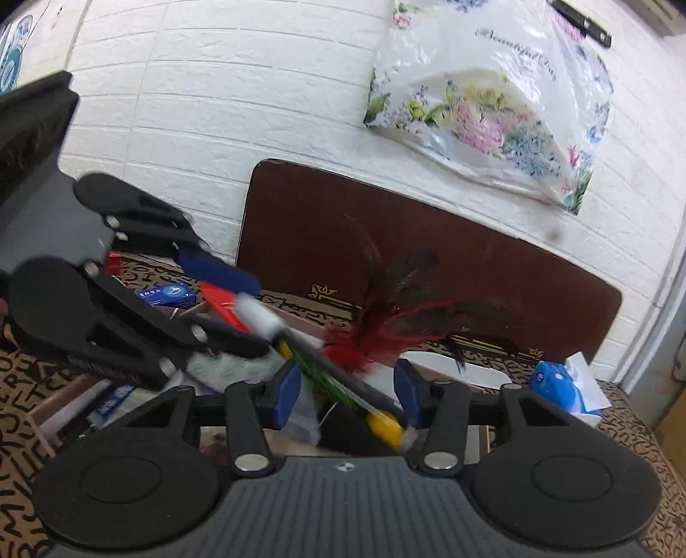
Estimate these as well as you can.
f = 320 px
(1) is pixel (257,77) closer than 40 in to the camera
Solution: Yes.
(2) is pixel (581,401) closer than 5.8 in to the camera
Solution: No.
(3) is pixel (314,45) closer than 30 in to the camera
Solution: Yes.
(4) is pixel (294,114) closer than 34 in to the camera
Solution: Yes.
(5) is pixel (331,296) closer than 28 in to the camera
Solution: Yes.
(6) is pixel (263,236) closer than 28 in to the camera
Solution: Yes.
